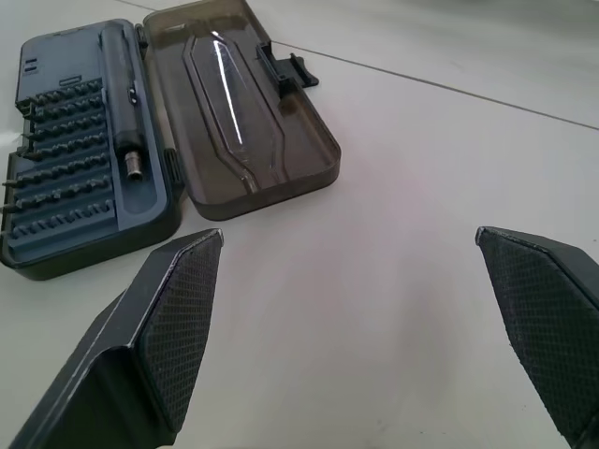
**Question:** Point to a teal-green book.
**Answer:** not visible

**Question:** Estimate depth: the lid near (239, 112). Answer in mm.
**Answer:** 224 millimeters

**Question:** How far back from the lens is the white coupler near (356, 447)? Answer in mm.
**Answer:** not in frame

